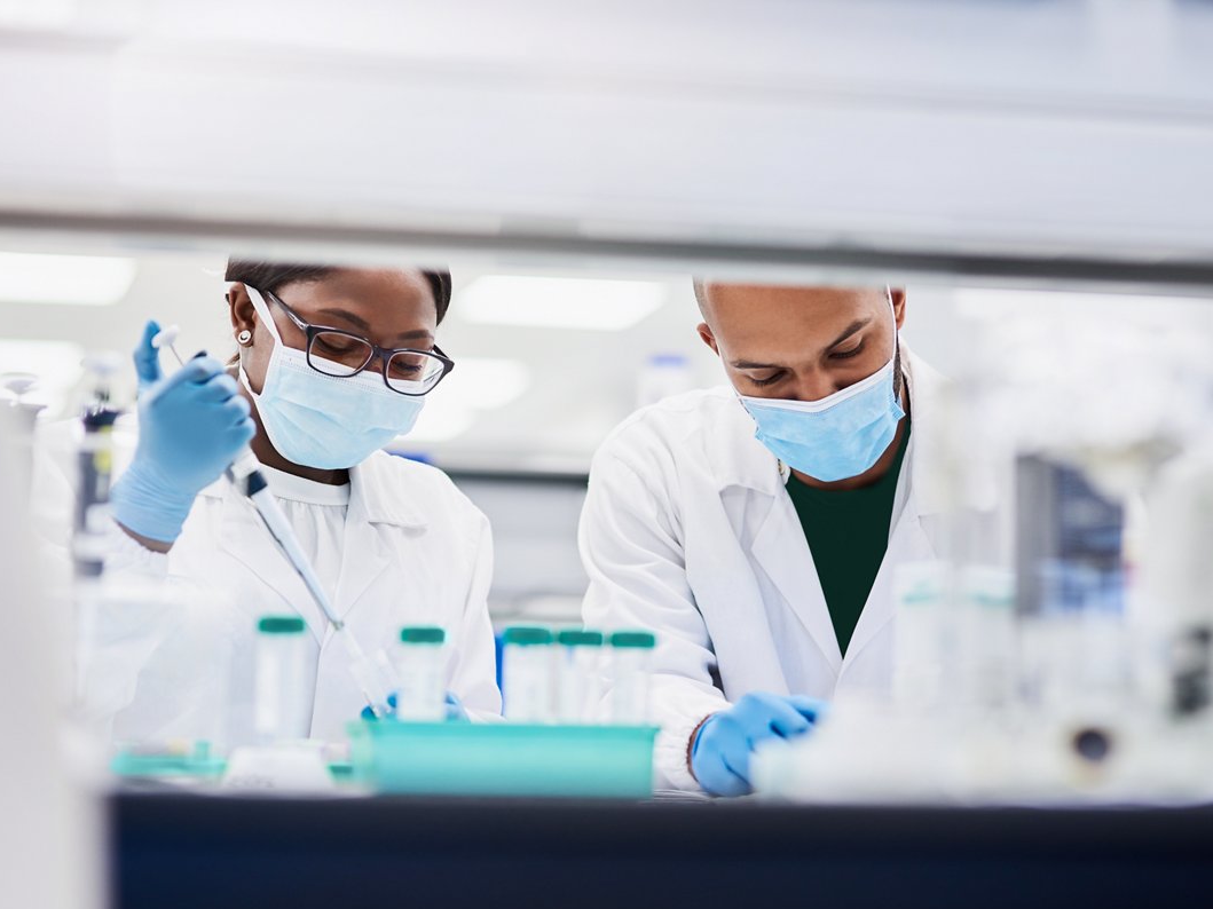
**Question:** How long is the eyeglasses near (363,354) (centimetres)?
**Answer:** 16.2 cm

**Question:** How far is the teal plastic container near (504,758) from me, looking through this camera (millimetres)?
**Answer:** 1290 mm

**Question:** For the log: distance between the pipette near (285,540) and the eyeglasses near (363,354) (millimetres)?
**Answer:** 172 mm

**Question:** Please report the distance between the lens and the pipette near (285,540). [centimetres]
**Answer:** 167.7 cm

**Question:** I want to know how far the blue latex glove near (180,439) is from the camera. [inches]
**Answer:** 61.9 in

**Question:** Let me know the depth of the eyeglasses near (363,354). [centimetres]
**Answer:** 171.7 cm

